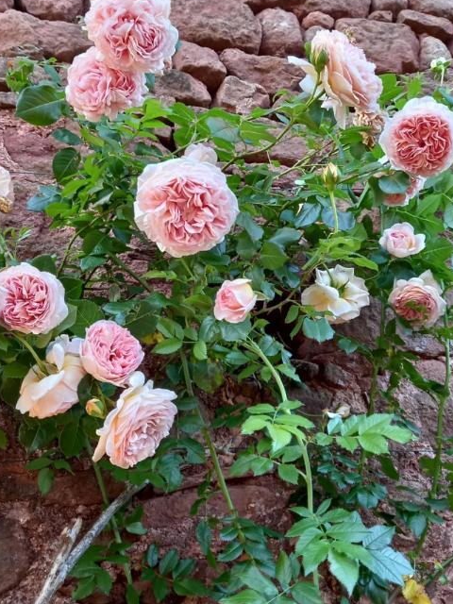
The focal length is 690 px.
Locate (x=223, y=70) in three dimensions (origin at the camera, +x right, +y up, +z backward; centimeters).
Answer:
(-1, 70, -206)

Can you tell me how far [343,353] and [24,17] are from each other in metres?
1.32

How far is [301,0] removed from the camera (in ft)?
7.55

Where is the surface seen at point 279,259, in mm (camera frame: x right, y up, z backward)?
(103, 83, -1326)

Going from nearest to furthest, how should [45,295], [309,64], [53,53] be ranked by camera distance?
[45,295] < [309,64] < [53,53]

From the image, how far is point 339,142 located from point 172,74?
30.7 inches

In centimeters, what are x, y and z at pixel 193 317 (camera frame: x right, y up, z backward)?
(-6, -3, -128)

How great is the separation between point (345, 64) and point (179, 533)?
3.26 ft

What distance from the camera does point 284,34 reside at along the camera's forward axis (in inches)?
86.8

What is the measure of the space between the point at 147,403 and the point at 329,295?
47 cm

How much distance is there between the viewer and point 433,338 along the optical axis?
1.82 metres

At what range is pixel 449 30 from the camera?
2.40m

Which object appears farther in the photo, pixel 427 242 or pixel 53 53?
pixel 53 53

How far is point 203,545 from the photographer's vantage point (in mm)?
1331

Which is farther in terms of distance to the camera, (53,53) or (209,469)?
(53,53)

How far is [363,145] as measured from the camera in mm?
1418

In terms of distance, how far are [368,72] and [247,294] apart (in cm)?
49

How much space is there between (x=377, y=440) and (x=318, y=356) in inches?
26.7

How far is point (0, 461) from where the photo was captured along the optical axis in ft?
4.70

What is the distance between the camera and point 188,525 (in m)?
1.46

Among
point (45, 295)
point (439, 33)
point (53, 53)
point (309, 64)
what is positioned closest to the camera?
point (45, 295)

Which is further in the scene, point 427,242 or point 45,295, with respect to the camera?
point 427,242

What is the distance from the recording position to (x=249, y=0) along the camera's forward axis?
2.25 meters
